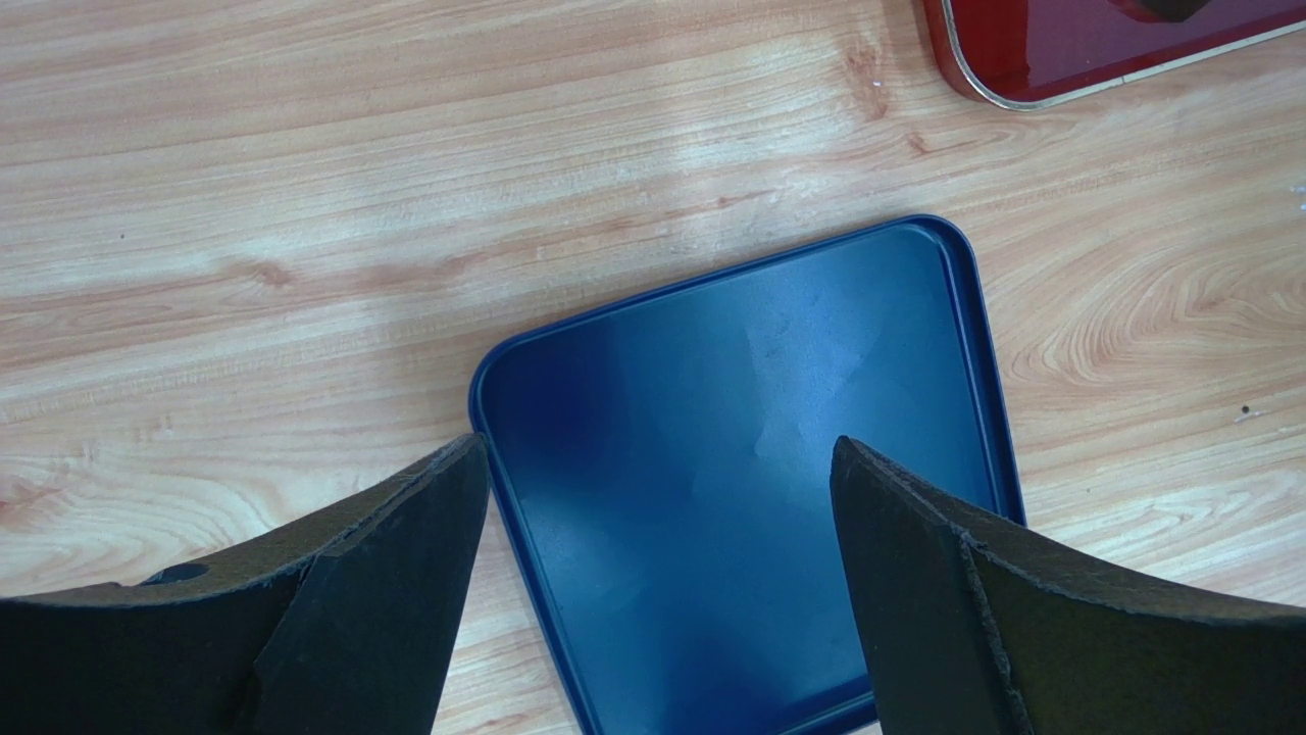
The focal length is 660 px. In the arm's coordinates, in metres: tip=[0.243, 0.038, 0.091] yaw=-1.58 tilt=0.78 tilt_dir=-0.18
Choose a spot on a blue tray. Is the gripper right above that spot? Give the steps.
Blue tray: pixel (664, 409)
Spot straight below the gripper: (620, 401)
Error right in the image ≈ 0.016 m
Error up in the image ≈ -0.003 m
Image right, in the arm's axes = (cos(yaw), sin(yaw)) = (cos(-1.58), sin(-1.58)) = (-0.009, -1.000)
Image up, in the arm's axes = (-sin(yaw), cos(yaw)) = (1.000, -0.009)
Move = error right · image right + error up · image up = 0.016 · (-0.009, -1.000) + (-0.003) · (1.000, -0.009) = (-0.003, -0.016) m
New position = tip + move = (0.243, 0.038) + (-0.003, -0.016) = (0.240, 0.022) m
Length of the move = √((-0.003)² + (-0.016)²) = 0.016 m
Lined up (within 0.02 m)? 0.016 < 0.02, so yes
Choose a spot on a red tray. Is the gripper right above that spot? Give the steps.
Red tray: pixel (1026, 52)
Spot straight below the gripper: (620, 401)
Error right in the image ≈ 0.148 m
Error up in the image ≈ 0.126 m
Image right, in the arm's axes = (cos(yaw), sin(yaw)) = (cos(-1.58), sin(-1.58)) = (-0.009, -1.000)
Image up, in the arm's axes = (-sin(yaw), cos(yaw)) = (1.000, -0.009)
Move = error right · image right + error up · image up = 0.148 · (-0.009, -1.000) + 0.126 · (1.000, -0.009) = (0.125, -0.149) m
New position = tip + move = (0.243, 0.038) + (0.125, -0.149) = (0.368, -0.111) m
Length of the move = √(0.125² + (-0.149)²) = 0.194 m
Lined up (within 0.02 m)? 0.194 ≥ 0.02, so no
